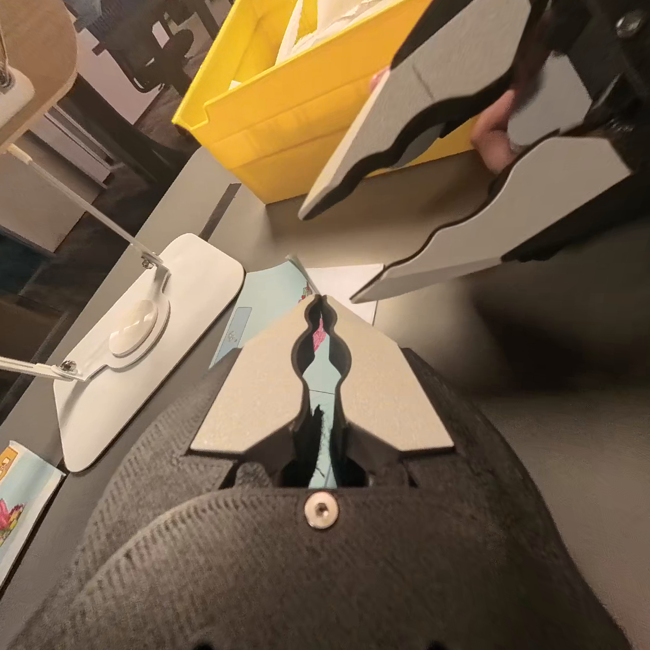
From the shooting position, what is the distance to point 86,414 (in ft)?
0.818

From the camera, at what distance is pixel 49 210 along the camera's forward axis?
2.796 m

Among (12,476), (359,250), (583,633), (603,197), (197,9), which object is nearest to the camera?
(583,633)

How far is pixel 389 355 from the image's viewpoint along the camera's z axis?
93mm

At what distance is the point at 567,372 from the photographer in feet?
0.404

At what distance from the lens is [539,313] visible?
0.139 metres

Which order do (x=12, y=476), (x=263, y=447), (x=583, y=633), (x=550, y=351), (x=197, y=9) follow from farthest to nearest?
(x=197, y=9), (x=12, y=476), (x=550, y=351), (x=263, y=447), (x=583, y=633)

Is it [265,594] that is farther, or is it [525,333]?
[525,333]

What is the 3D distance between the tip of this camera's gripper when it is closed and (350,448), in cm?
9.3

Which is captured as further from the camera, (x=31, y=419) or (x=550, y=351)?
(x=31, y=419)

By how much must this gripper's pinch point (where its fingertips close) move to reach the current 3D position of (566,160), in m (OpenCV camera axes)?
(0.078, -0.038, -0.064)

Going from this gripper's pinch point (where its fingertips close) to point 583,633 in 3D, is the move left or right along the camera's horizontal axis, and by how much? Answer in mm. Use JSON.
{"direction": "right", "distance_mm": 36}

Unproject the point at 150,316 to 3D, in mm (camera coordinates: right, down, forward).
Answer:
(-171, -8, 267)

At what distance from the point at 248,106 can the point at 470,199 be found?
0.548 feet

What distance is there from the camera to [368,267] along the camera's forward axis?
19.6 centimetres

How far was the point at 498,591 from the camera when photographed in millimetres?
41

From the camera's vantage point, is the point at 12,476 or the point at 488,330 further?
the point at 12,476

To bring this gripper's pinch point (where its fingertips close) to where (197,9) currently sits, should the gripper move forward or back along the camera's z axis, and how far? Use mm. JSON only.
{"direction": "forward", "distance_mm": 311}

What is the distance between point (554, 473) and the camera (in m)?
0.110

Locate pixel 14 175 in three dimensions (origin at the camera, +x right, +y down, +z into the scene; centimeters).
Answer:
(-292.5, -141.1, 256.8)

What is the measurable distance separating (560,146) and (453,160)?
0.464 ft

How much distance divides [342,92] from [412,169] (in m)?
0.080

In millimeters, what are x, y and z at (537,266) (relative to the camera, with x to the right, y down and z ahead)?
(116, -32, 149)

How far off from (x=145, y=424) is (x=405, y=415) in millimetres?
228

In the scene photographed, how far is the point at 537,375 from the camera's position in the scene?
0.418ft

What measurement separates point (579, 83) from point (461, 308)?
0.097m

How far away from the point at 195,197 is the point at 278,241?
0.205 meters
